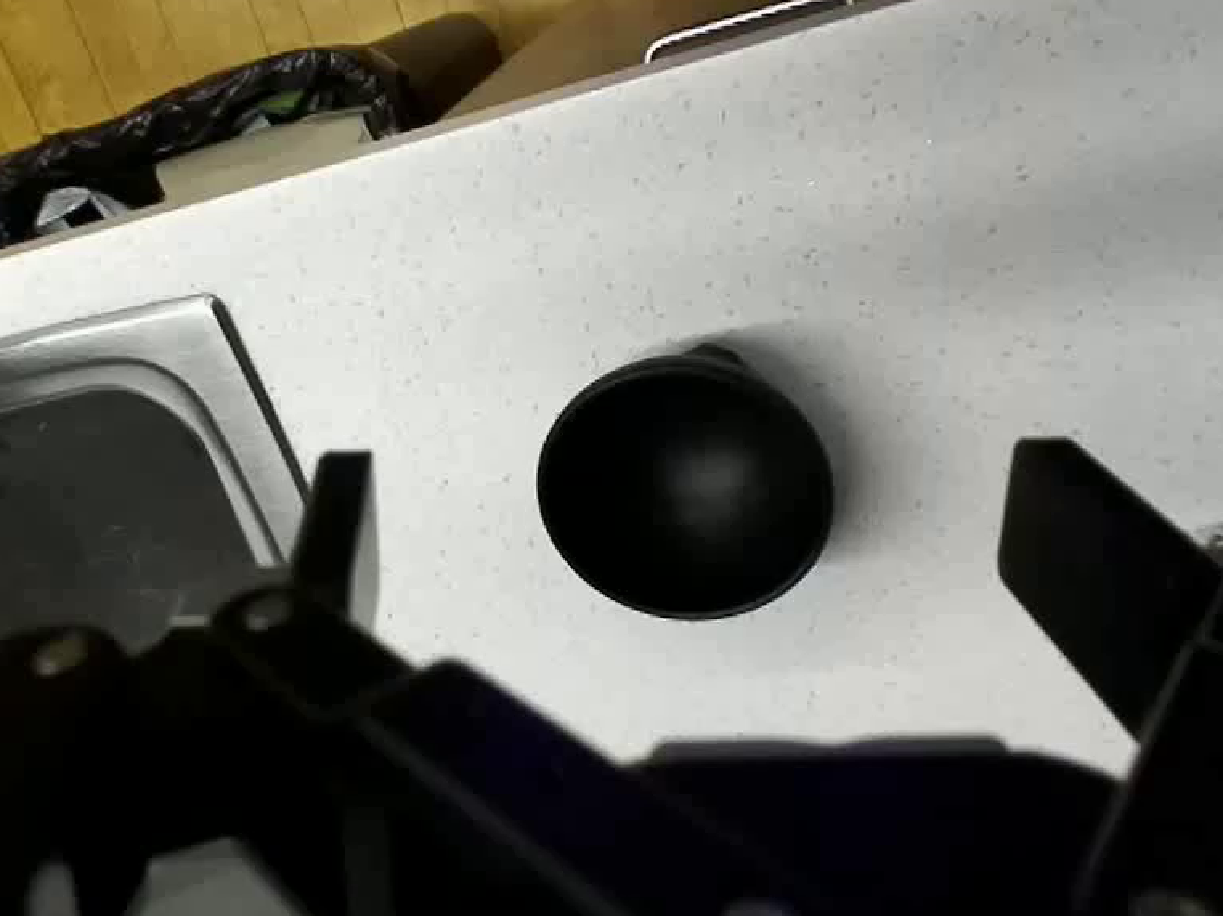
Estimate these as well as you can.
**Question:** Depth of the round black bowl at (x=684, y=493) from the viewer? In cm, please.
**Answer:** The round black bowl at (x=684, y=493) sits about 54.2 cm away.

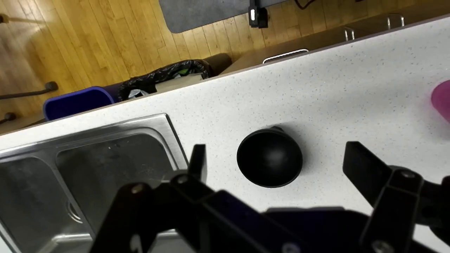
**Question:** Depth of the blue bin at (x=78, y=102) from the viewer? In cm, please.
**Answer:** The blue bin at (x=78, y=102) sits about 113.4 cm away.

